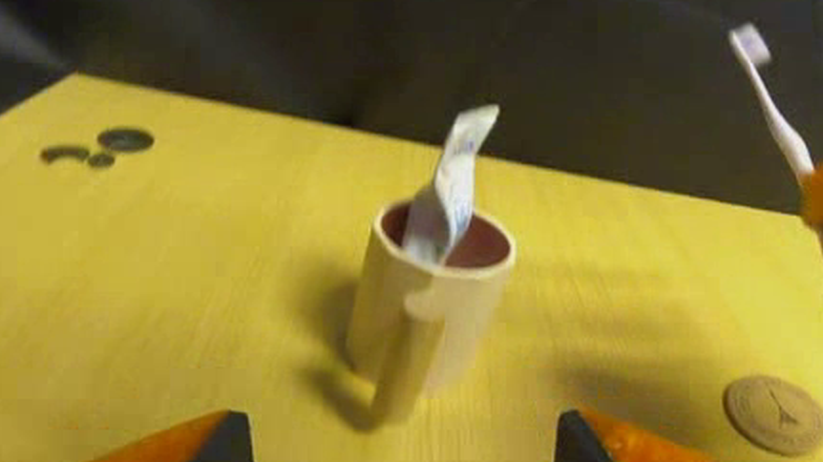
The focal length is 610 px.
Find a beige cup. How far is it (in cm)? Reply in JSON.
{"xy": [419, 317], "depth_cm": 23.0}
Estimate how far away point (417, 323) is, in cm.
23.0
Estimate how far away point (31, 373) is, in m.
0.253
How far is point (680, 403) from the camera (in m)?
0.332
